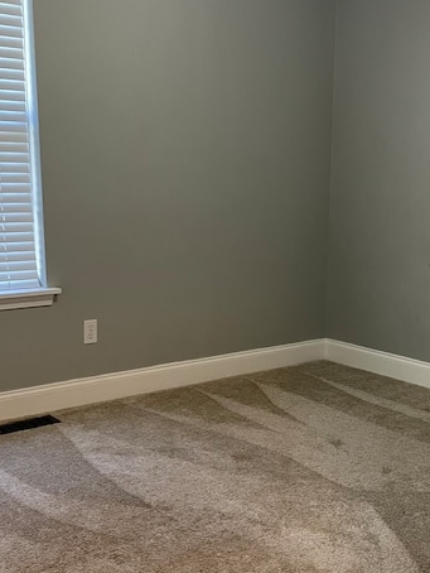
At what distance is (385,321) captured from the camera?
413 cm

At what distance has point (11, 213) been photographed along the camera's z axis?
334 centimetres

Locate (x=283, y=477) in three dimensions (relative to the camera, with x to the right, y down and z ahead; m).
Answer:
(0.26, 0.73, 2.70)

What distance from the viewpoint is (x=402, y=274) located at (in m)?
4.02

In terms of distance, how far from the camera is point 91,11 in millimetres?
3400

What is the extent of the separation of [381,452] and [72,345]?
1.57 m

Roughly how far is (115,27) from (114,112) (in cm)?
40

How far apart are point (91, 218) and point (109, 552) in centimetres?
179

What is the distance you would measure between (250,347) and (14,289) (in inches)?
56.9

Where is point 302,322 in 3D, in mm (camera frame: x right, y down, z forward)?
(539, 224, 4400)

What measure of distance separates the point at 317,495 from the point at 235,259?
1.76 meters

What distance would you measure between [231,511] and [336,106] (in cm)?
273

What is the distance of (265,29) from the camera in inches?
157

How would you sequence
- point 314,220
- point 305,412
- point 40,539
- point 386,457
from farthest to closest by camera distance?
point 314,220, point 305,412, point 386,457, point 40,539

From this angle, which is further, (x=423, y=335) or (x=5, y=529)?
(x=423, y=335)

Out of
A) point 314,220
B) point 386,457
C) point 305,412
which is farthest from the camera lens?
point 314,220

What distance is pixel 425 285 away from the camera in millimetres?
3890

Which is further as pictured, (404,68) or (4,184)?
(404,68)

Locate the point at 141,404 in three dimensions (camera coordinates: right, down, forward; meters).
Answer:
(-0.37, 0.59, 3.58)

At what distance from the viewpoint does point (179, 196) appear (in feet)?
12.4

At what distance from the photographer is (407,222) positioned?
3966 millimetres

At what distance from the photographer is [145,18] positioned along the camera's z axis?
11.7 feet

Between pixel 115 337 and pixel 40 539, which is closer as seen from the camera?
pixel 40 539
